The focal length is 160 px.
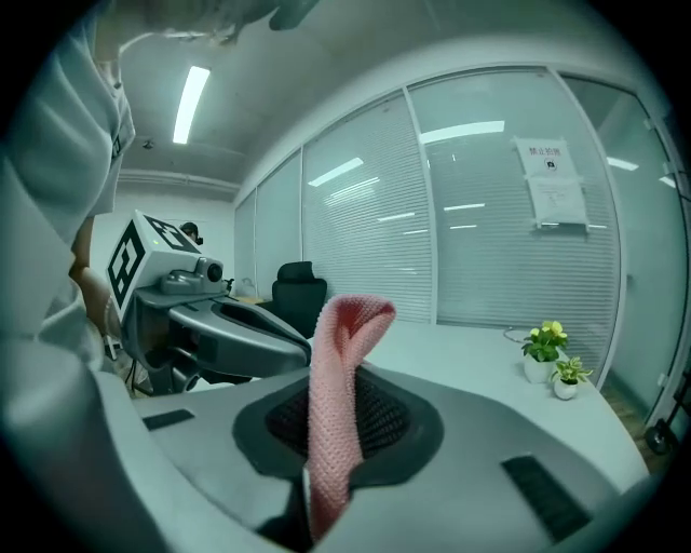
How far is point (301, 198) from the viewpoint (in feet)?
4.406

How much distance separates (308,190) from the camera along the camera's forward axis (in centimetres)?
129.5

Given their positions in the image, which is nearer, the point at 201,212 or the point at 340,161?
the point at 340,161

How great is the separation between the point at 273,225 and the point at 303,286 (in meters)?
0.929

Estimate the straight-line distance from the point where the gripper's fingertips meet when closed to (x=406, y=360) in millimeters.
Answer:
461

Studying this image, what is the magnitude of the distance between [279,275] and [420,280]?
1024mm

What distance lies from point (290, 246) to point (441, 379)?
1.473m

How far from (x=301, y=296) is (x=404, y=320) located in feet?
2.398

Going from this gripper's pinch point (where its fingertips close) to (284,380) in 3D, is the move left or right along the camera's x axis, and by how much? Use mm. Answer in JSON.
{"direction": "left", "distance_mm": 24}

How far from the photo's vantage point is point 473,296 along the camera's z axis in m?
0.671

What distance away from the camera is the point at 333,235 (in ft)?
3.806

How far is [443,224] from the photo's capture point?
0.729 metres

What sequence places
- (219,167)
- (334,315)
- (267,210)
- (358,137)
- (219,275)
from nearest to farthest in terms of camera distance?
(334,315)
(219,275)
(358,137)
(267,210)
(219,167)

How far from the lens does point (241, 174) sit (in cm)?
230.7

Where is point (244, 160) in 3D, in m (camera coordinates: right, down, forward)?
(-1.738, -2.083, 2.191)

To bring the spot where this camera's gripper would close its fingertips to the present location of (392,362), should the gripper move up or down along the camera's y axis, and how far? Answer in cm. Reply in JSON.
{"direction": "down", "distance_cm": 20.2}

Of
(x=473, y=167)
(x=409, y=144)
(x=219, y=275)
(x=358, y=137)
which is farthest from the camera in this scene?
(x=358, y=137)

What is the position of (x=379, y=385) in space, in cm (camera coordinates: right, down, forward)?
(1.7, 5.3, 7.3)

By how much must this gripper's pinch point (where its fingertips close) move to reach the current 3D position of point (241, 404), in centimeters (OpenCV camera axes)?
(-3.1, -0.8, -6.1)

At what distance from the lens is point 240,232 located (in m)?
2.324

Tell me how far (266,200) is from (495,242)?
2165mm

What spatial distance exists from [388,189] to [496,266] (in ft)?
2.331

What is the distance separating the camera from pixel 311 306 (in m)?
1.147

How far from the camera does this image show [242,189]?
2246mm

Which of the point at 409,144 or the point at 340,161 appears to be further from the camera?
the point at 340,161

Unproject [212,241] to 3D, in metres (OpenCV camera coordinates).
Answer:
(-2.284, -0.671, 2.321)

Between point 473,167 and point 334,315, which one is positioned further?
point 473,167
